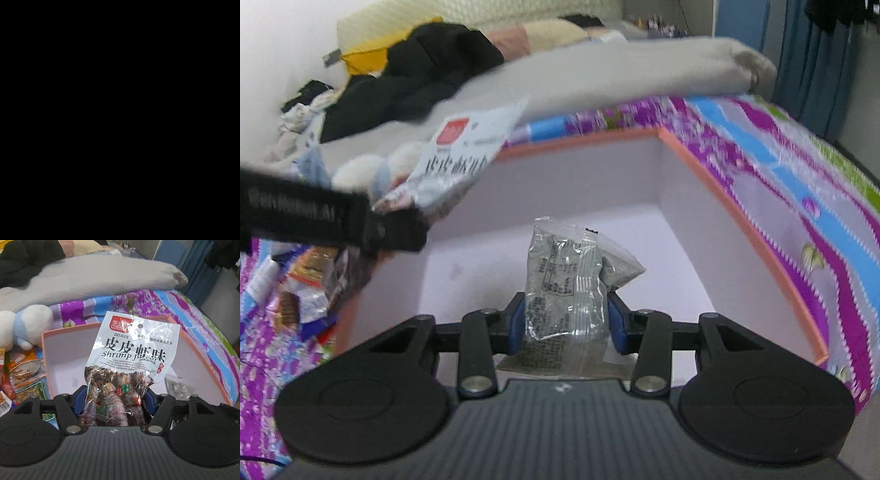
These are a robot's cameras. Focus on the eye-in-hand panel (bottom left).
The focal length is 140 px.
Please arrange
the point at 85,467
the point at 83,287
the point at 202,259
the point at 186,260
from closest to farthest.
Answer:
the point at 85,467 → the point at 83,287 → the point at 202,259 → the point at 186,260

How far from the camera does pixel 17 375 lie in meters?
0.24

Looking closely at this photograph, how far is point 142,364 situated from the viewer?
0.16 meters

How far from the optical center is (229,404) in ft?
0.76

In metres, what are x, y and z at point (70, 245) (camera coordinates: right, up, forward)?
(-0.329, 0.772, 0.650)

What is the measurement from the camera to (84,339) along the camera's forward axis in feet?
0.95

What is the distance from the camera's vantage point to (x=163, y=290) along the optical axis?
2.345 feet

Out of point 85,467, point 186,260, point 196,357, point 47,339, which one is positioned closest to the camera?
point 85,467

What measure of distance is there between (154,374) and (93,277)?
1.690 feet

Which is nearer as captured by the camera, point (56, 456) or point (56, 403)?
point (56, 456)

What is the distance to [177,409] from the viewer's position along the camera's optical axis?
9.1cm

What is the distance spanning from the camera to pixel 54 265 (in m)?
0.53

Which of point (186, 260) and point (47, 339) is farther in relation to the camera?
point (186, 260)

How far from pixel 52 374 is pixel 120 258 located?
0.78 m

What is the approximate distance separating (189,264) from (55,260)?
208.7 centimetres

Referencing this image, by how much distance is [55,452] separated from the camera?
42 mm

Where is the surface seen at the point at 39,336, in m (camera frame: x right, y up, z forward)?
(-0.191, 0.054, 0.286)

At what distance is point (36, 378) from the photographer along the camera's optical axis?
26.6 cm

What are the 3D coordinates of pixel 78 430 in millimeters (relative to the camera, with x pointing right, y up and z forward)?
(-20, -34, 59)

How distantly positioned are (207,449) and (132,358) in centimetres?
12.8

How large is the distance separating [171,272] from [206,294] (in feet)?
4.96

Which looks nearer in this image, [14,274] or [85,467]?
[85,467]

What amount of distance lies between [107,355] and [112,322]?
0.05 meters
